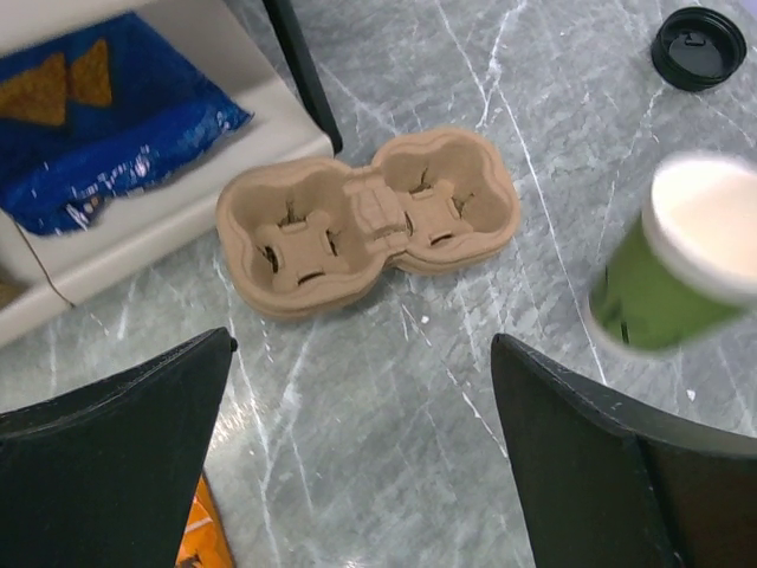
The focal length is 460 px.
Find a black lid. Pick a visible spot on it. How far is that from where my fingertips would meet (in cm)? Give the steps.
Where the fingertips would meet: at (358, 342), depth ~ 14.9 cm
Black lid: at (698, 46), depth ~ 50.9 cm
Forward = object depth - fingertip depth = 50.9 - 14.9 = 36.0 cm
Right of the fingertips ~ 36.3 cm
Down from the fingertips ~ -28.5 cm
Distance = sqrt(forward**2 + right**2 + down**2) = sqrt(36.0**2 + 36.3**2 + (-28.5)**2) = 58.5 cm
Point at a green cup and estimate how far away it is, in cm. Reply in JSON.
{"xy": [679, 277], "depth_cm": 22.9}
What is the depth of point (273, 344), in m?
0.352
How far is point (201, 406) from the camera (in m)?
0.126
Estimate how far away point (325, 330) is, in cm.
36.2
